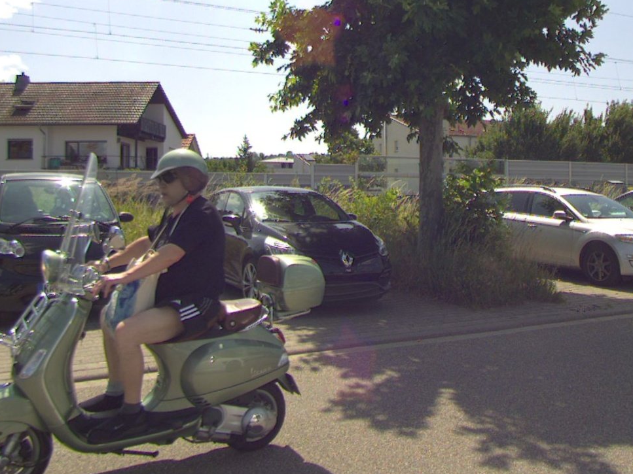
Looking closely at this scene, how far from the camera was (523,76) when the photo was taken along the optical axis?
8199 mm

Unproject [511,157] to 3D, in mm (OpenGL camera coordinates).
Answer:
(11737, 4587, -37833)

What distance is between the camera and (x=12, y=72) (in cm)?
4739

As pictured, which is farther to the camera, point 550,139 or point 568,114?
point 568,114

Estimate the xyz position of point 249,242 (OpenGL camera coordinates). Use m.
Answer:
(-0.38, -0.02, -3.77)

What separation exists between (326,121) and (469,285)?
4393 mm

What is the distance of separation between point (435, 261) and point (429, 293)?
56 centimetres

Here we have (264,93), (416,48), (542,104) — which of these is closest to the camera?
(416,48)

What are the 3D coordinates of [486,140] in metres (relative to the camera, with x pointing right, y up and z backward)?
(12.45, 6.73, -45.91)

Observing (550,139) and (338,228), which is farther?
(550,139)

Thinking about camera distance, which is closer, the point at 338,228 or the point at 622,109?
the point at 338,228

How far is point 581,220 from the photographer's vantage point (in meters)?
10.1

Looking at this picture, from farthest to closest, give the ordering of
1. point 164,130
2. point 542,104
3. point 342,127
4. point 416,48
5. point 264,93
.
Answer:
point 164,130, point 542,104, point 342,127, point 264,93, point 416,48

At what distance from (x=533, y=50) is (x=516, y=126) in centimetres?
3777

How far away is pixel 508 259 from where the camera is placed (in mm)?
8626

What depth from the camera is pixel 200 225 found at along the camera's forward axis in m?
3.81

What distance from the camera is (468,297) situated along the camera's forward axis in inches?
312

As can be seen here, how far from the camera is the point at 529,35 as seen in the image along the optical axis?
8261 mm

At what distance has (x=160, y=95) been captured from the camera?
162ft

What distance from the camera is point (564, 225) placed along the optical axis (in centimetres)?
1024

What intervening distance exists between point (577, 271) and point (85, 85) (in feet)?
142

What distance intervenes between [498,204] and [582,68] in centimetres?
248

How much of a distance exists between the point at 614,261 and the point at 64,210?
781 cm
